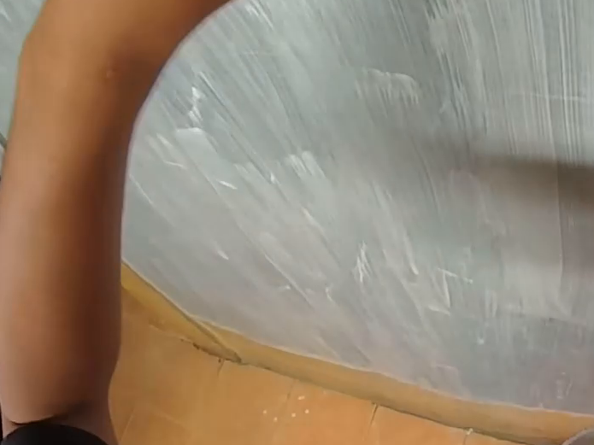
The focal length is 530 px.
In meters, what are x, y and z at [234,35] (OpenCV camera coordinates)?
(-0.060, -0.166, 0.450)

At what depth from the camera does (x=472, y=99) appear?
39.1 cm

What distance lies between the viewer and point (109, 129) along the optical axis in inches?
6.52

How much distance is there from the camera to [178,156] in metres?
0.691

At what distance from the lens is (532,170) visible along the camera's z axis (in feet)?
1.409

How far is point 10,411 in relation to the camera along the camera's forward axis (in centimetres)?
25.7

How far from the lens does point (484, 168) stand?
1.503ft

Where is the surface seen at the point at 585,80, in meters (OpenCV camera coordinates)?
(0.201, -0.103, 0.323)

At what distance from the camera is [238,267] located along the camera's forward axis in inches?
37.74

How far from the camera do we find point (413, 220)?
58.2 centimetres

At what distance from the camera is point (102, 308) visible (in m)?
0.257
